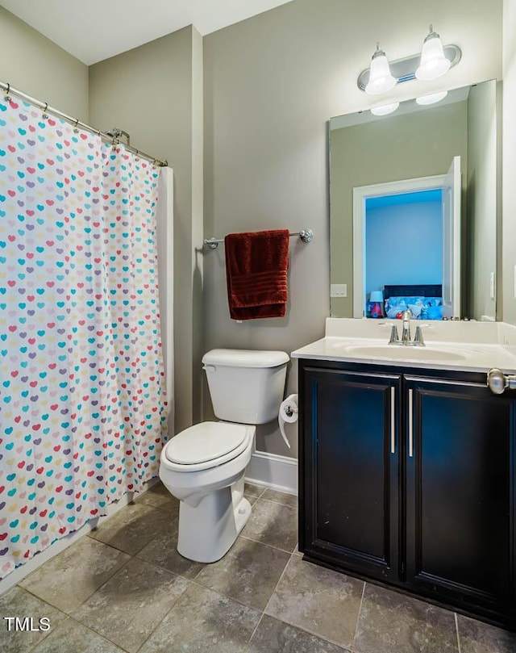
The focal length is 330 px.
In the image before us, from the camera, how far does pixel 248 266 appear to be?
1.83m

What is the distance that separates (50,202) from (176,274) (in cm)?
75

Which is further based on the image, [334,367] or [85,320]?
[85,320]

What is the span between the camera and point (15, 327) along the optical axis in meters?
1.26

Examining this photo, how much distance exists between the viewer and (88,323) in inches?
61.1

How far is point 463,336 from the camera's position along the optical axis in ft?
4.95

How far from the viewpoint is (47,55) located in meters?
2.03

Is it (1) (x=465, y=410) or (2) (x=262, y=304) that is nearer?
(1) (x=465, y=410)

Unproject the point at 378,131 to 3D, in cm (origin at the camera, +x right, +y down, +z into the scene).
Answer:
(59, -95, 163)

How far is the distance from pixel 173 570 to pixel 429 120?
2.24 metres

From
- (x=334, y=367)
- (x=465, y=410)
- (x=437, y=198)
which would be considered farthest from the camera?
(x=437, y=198)

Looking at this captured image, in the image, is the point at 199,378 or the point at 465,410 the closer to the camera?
the point at 465,410

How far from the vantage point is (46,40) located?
2.01 metres

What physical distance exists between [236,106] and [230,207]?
0.58 meters

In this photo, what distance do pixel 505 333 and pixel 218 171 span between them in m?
1.70

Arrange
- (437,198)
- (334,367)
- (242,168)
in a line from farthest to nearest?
(242,168) > (437,198) > (334,367)

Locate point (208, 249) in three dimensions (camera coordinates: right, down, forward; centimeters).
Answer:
(-31, -47, 206)

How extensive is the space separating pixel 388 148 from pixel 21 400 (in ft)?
6.39

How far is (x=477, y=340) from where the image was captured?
4.88 feet

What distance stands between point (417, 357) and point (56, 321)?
1.49m

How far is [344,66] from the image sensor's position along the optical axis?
5.55ft

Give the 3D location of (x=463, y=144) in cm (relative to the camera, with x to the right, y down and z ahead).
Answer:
(92, -81, 149)

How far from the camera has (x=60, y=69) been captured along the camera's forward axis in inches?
83.0
